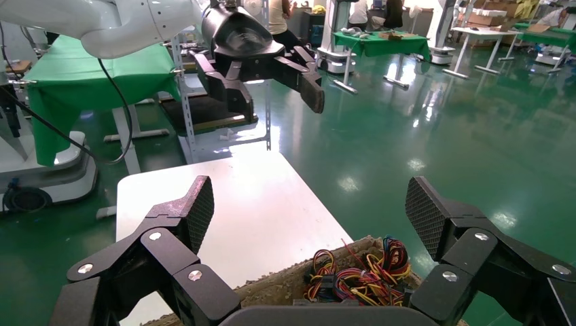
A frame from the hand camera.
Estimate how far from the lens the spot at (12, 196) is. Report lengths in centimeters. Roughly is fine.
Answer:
About 152 centimeters from the camera.
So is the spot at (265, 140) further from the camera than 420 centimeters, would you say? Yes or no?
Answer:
no
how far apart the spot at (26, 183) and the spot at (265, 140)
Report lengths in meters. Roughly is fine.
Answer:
Estimated: 1.30 meters.
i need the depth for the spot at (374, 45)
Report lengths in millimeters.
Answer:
It's 3032 millimeters away.
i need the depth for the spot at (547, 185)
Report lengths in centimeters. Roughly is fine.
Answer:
I'd say 198 centimeters.
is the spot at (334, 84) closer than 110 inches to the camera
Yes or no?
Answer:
no
